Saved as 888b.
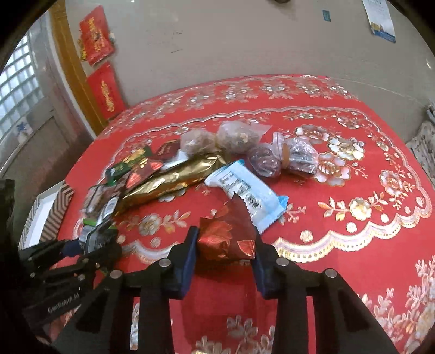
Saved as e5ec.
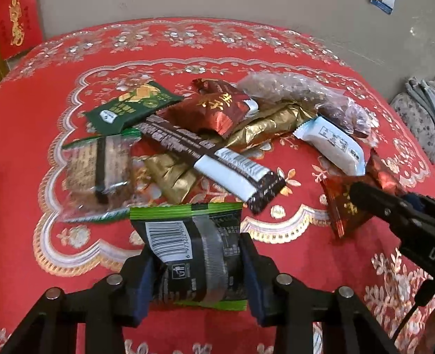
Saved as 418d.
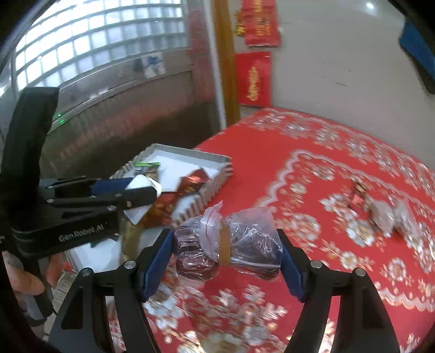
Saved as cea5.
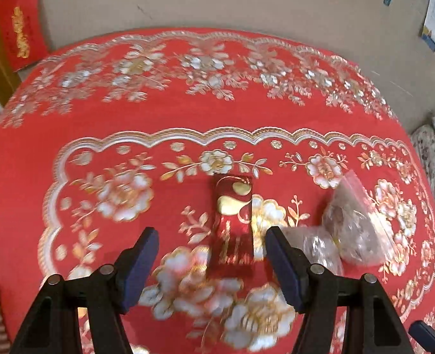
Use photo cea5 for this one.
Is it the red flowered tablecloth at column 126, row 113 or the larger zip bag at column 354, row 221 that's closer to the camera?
larger zip bag
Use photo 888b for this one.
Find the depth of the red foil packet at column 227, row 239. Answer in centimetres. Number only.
9.6
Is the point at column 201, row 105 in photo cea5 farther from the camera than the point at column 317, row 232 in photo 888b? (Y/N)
Y.
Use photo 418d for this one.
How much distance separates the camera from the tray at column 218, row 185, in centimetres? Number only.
28.8
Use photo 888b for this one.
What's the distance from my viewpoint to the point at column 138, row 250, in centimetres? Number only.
15.9
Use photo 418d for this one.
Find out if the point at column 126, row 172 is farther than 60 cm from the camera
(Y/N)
N.
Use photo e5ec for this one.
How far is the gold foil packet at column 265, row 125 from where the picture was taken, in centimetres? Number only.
18.2
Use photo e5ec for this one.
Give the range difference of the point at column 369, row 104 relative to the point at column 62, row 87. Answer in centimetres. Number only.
11.0
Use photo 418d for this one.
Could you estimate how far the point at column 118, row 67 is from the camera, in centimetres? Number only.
32.7
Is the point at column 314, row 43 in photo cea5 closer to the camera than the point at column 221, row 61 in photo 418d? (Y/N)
Y.
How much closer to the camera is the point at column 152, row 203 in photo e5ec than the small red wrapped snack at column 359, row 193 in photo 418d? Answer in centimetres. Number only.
9.2
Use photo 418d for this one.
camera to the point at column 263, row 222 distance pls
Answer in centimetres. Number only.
9.7
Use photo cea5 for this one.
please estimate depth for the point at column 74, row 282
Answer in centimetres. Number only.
6.1
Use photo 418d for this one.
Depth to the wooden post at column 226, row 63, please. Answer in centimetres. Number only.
59.3
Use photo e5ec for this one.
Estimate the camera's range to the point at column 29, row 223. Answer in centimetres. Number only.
11.6
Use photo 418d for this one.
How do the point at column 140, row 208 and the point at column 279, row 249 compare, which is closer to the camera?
point at column 279, row 249
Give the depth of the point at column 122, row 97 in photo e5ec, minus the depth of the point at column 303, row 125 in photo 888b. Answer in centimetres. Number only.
-4.5
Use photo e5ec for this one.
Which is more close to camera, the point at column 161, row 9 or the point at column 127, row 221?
point at column 127, row 221
